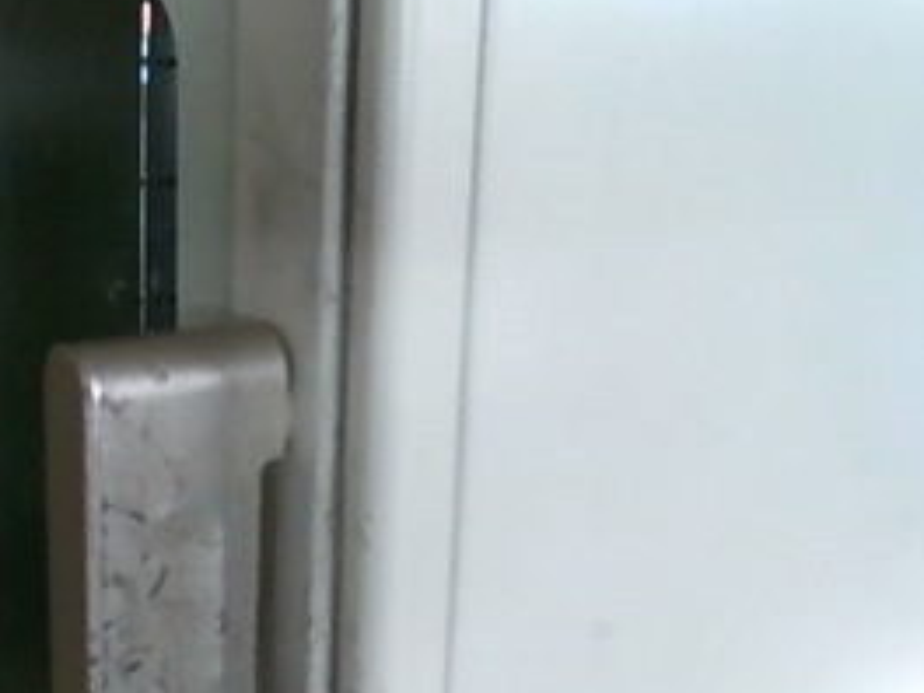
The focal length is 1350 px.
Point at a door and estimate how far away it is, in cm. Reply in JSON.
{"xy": [1, 309], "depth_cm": 23.0}
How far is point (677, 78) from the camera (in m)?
0.169
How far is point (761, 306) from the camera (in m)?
0.192
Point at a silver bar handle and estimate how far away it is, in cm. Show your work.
Location: (166, 624)
Edge pixels: (54, 656), (253, 656)
Size in the image = 253 - 54 = 199 px
True size ~ 2.4 cm
Distance from the camera = focal length * true size / size in the image = 1350 * 2.4 / 199 = 16.3 cm
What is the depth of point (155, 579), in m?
0.157
